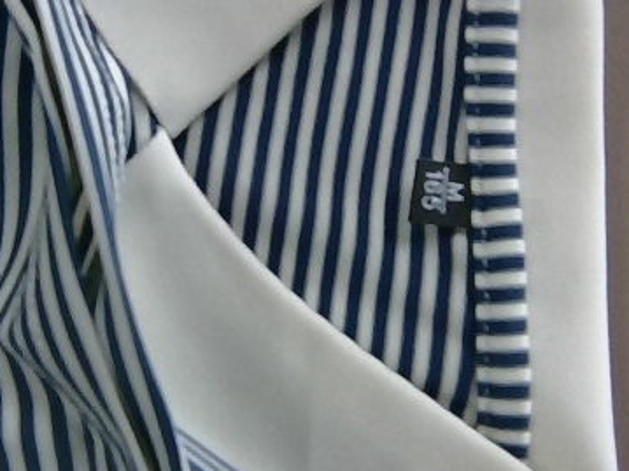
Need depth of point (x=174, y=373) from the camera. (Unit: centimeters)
Around 16.8 cm.
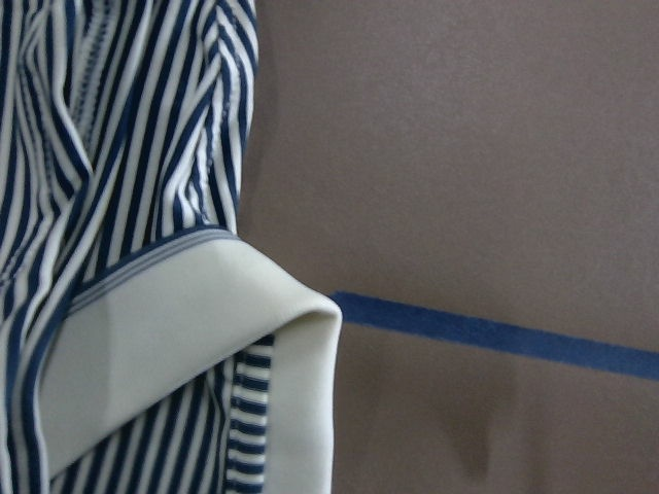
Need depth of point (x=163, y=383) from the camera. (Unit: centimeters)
Around 14.2 cm.
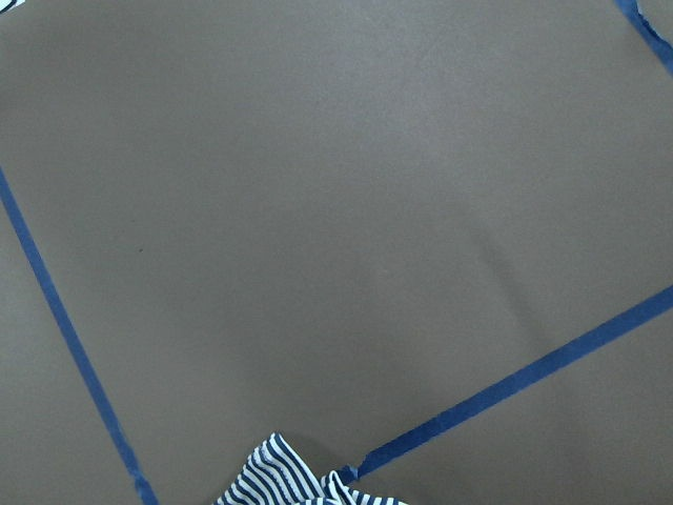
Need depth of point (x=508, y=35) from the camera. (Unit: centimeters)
Around 28.5 cm.
